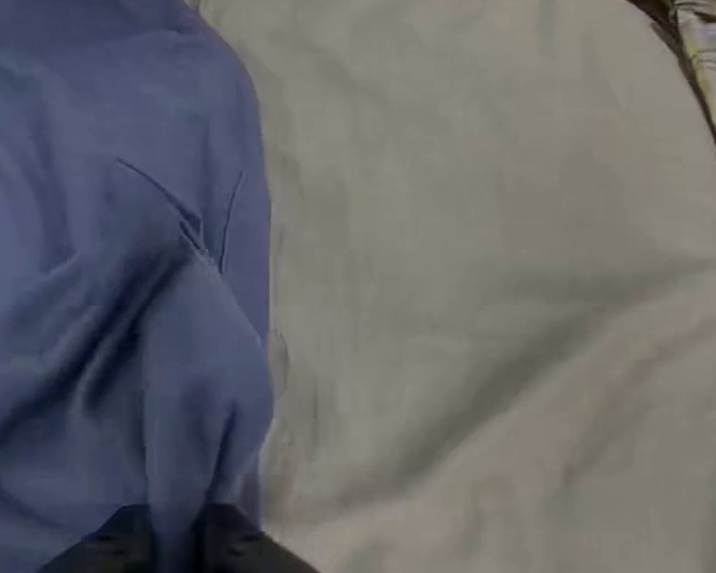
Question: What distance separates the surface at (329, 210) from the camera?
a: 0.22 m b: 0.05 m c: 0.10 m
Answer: a: 0.22 m

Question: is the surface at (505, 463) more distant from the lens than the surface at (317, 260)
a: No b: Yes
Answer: a: No

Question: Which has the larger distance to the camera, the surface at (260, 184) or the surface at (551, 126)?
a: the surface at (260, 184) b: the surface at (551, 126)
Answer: b: the surface at (551, 126)

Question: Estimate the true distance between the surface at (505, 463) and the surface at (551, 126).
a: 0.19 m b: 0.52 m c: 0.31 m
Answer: a: 0.19 m

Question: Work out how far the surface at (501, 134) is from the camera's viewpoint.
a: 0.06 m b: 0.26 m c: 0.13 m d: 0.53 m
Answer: b: 0.26 m

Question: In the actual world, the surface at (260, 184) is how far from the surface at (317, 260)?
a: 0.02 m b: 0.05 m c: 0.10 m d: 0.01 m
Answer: b: 0.05 m

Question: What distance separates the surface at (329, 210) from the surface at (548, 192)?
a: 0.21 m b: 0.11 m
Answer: b: 0.11 m

